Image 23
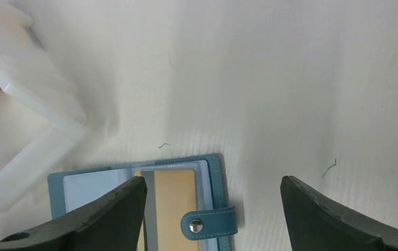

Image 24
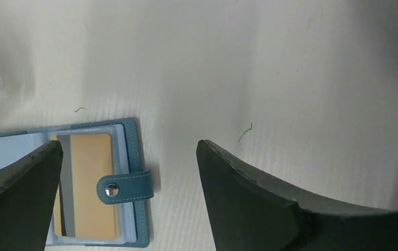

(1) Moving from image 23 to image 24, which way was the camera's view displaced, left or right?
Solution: Right.
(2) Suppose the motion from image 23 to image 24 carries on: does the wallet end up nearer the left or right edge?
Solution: Left.
